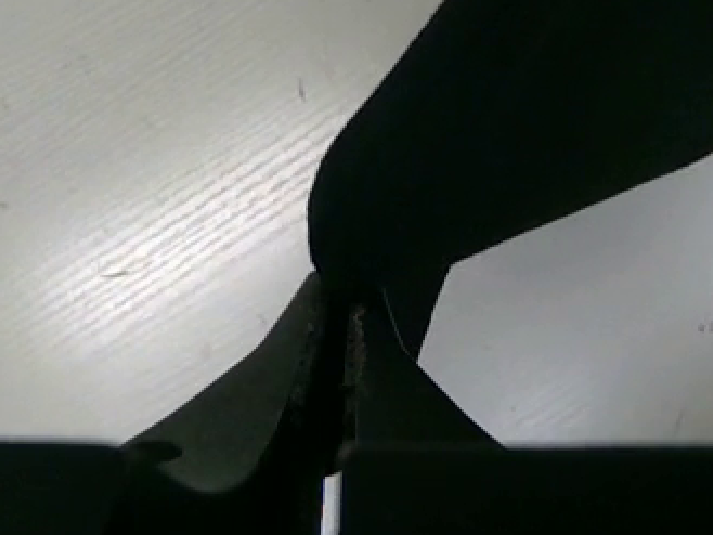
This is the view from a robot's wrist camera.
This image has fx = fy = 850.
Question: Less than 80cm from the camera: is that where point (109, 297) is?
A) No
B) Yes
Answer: B)

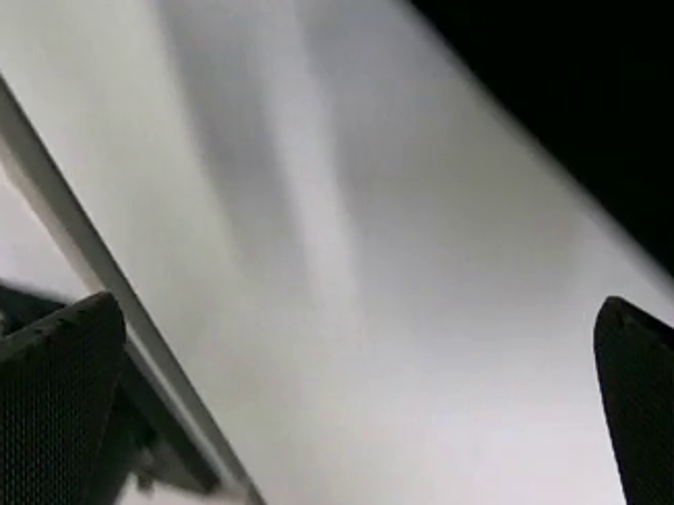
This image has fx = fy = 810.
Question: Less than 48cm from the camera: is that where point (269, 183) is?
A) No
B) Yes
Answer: B)

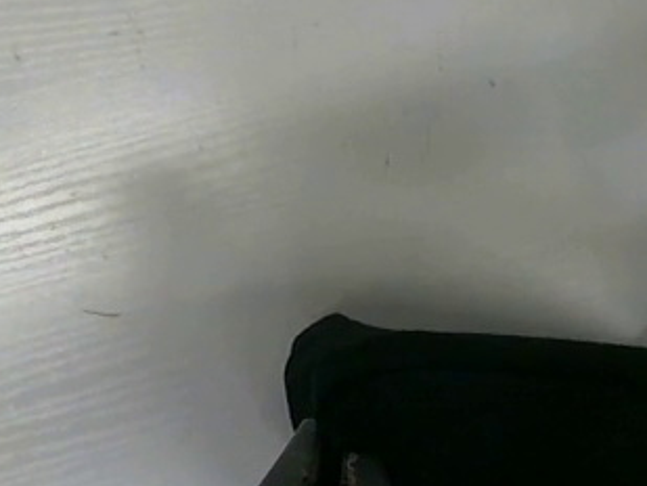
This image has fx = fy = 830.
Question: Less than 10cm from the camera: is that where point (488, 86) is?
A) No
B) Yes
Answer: A)

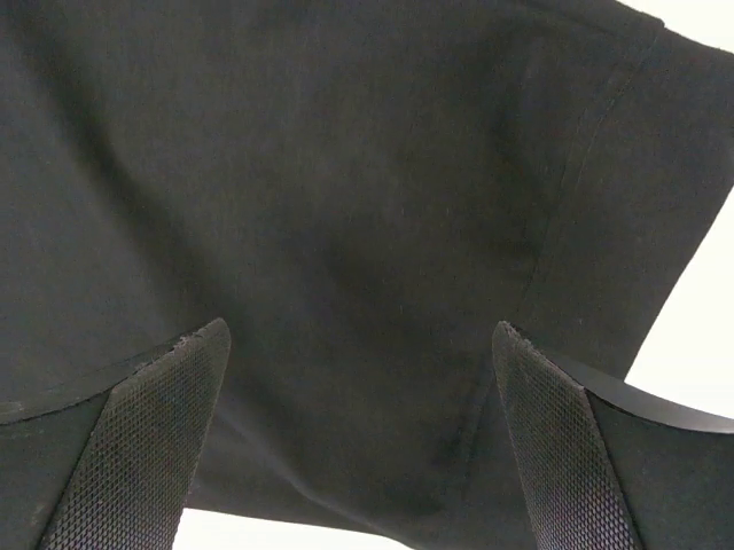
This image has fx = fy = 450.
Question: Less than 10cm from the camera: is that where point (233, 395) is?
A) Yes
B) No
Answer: B)

